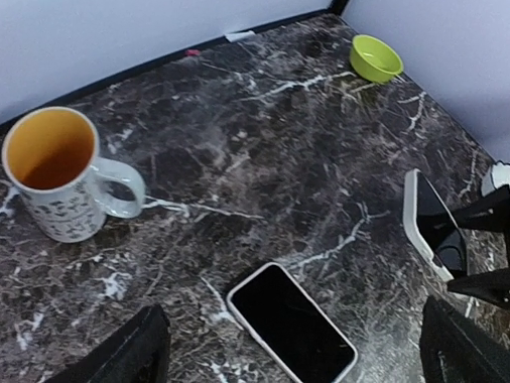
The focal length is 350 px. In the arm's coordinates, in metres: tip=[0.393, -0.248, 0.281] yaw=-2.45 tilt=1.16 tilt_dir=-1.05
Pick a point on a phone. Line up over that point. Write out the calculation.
Phone: at (270, 304)
Where the gripper would land: (198, 365)
Error right in the image ≈ 0.069 m
Error up in the image ≈ 0.071 m
Image right, in the arm's axes = (cos(yaw), sin(yaw)) = (cos(-2.45), sin(-2.45)) = (-0.770, -0.638)
Image up, in the arm's axes = (-sin(yaw), cos(yaw)) = (0.638, -0.770)
Move = error right × image right + error up × image up = 0.069 × (-0.770, -0.638) + 0.071 × (0.638, -0.770) = (-0.008, -0.099) m
New position = tip + move = (0.393, -0.248) + (-0.008, -0.099) = (0.385, -0.347) m
Length of the move = √((-0.008)² + (-0.099)²) = 0.099 m
Lined up to begin with (within 0.02 m)? 0.099 ≥ 0.02, so no
